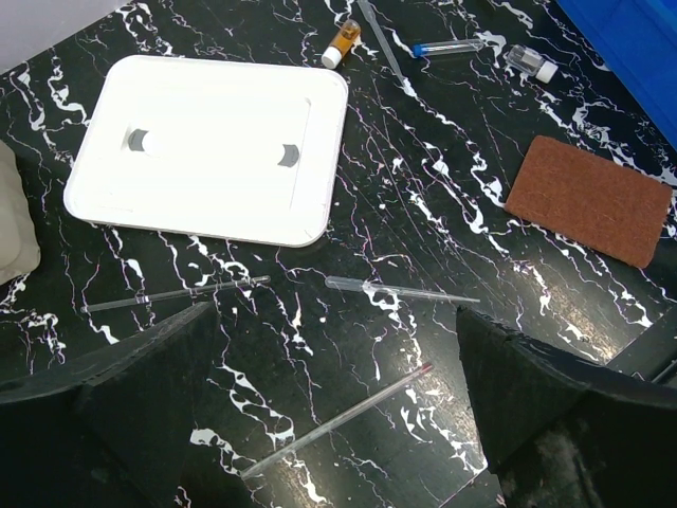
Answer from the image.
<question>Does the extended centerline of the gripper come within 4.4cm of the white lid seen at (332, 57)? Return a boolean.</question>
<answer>false</answer>
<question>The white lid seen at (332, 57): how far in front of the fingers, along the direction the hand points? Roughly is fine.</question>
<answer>around 41cm</answer>
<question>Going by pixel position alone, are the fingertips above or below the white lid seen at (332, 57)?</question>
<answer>below</answer>
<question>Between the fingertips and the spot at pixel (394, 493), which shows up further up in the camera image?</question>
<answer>the fingertips</answer>
